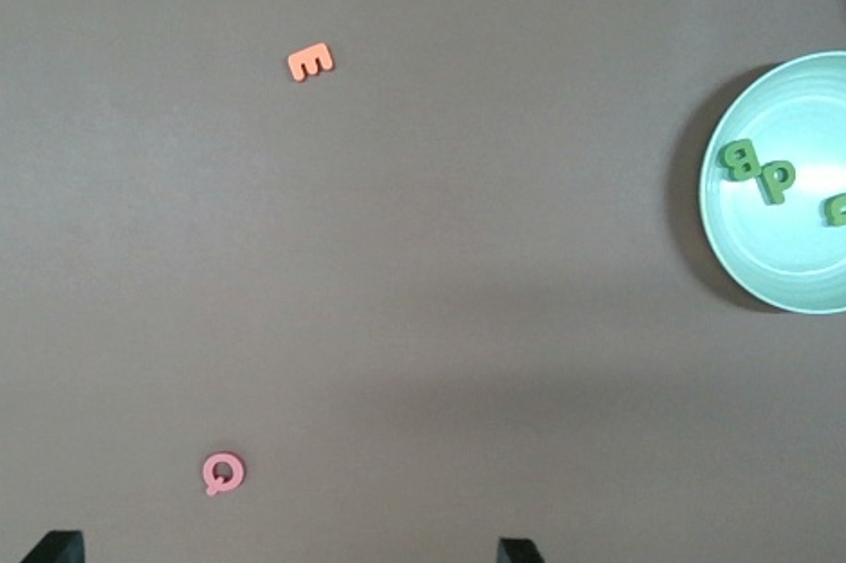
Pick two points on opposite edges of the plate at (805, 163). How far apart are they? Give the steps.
Physical size ≈ 19.2 cm
Opposite edges: (803, 58), (803, 311)
Size in the image = 311 - 58 = 253 px
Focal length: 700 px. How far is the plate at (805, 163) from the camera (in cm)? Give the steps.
Distance = focal length · physical size / size in the image = 700 · 19.2 / 253 = 53.1 cm
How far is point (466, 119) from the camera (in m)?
0.545
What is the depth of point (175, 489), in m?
0.577
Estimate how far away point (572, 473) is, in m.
0.579
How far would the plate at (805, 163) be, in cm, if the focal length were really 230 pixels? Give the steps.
Distance = focal length · physical size / size in the image = 230 · 19.2 / 253 = 17.5 cm
